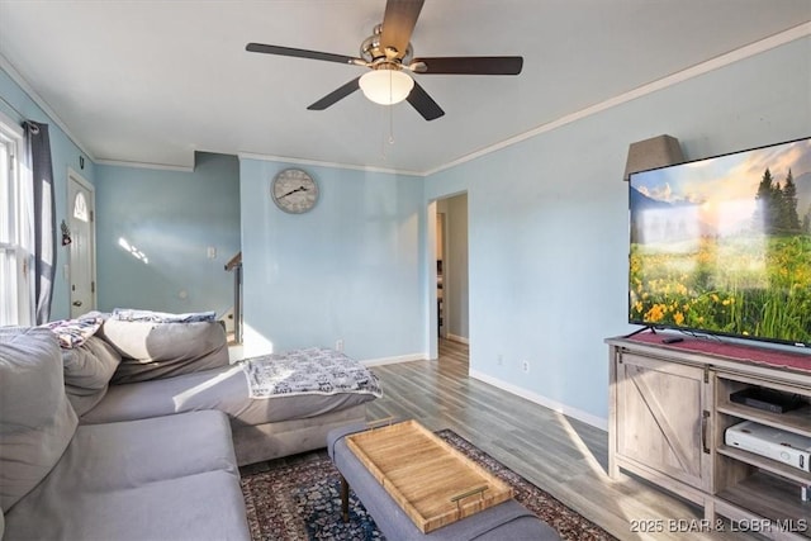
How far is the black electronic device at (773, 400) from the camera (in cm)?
179.5
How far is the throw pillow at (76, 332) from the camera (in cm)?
221.4
